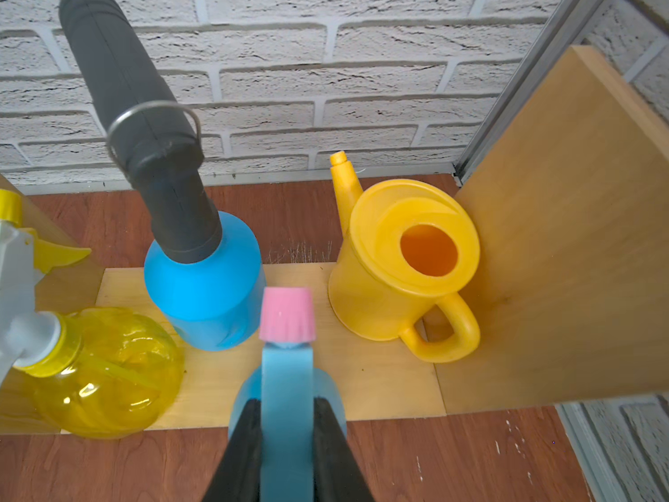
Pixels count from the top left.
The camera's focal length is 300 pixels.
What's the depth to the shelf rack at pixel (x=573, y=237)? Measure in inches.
Looks like 6.8 in.
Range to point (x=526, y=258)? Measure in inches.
Maybe 7.9 in.
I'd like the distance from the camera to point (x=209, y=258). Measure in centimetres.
19.5 cm from the camera.
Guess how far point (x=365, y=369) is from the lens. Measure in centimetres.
It's roughly 30.5 cm from the lens.
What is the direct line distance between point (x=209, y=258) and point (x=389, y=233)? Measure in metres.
~0.130 m
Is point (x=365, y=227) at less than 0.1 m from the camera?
no
